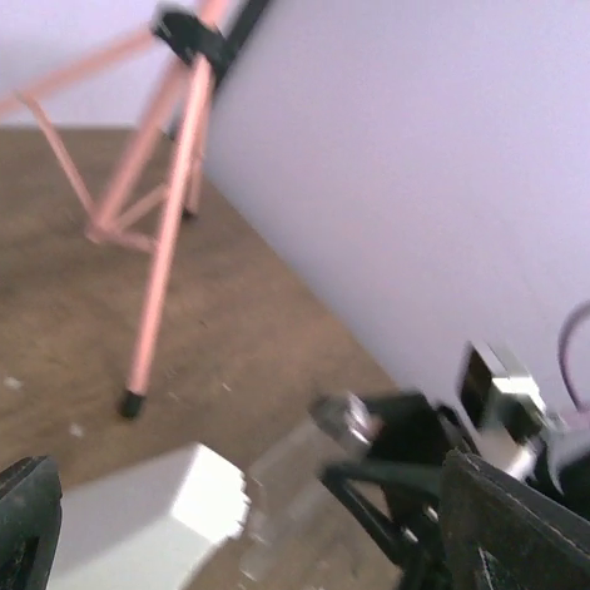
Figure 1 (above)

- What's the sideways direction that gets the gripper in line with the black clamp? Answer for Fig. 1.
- left
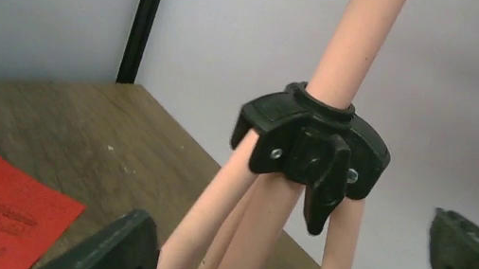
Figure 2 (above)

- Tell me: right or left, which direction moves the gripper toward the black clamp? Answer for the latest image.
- right
